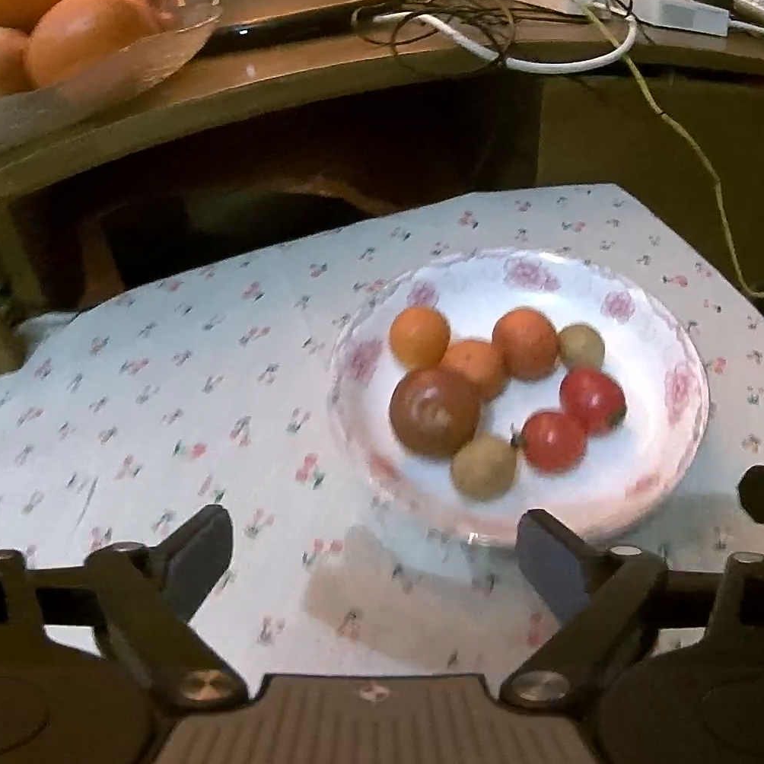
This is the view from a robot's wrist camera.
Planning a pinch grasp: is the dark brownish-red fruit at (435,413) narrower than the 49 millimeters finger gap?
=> yes
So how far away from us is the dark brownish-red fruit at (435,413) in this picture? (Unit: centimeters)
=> around 23.7 centimeters
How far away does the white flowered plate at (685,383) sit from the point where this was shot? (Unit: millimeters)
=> around 246 millimeters
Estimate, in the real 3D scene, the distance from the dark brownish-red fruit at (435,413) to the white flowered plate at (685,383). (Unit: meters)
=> around 0.127 meters
